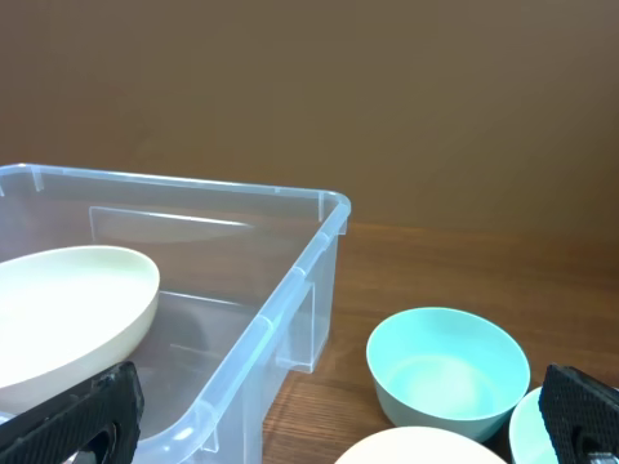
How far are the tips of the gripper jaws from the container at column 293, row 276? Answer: ~0.158m
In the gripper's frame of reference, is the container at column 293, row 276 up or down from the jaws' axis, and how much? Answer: 0.057m down
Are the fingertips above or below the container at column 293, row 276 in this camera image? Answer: below
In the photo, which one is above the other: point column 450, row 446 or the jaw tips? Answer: the jaw tips
